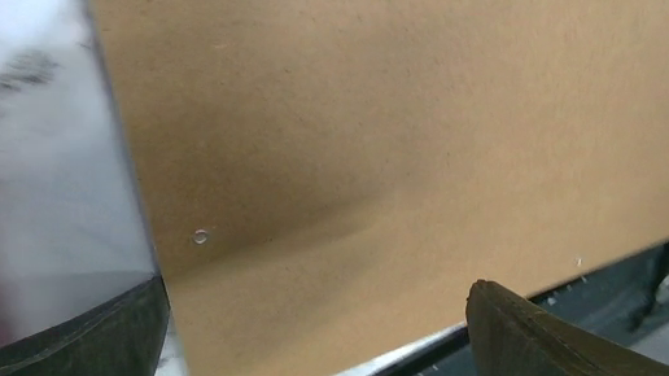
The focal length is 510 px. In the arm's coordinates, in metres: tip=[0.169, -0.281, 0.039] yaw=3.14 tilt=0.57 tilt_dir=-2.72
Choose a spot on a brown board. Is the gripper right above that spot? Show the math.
Brown board: at (396, 106)
Where the gripper would land: (286, 248)
Gap right in the picture: about 0.040 m
Gap up in the picture: about 0.040 m
Picture right, in the arm's axes = (cos(yaw), sin(yaw)) = (cos(3.14), sin(3.14)) = (-1.000, 0.002)
Picture up, in the arm's axes = (-sin(yaw), cos(yaw)) = (-0.002, -1.000)
Move = gap right * picture right + gap up * picture up = 0.040 * (-1.000, 0.002) + 0.040 * (-0.002, -1.000) = (-0.040, -0.040) m
Goal = tip + move = (0.169, -0.281) + (-0.040, -0.040) = (0.129, -0.321) m
Distance to move = sqrt((-0.040)^2 + (-0.040)^2) = 0.057 m
Lined up (within 0.02 m)? 0.057 >= 0.02, so no
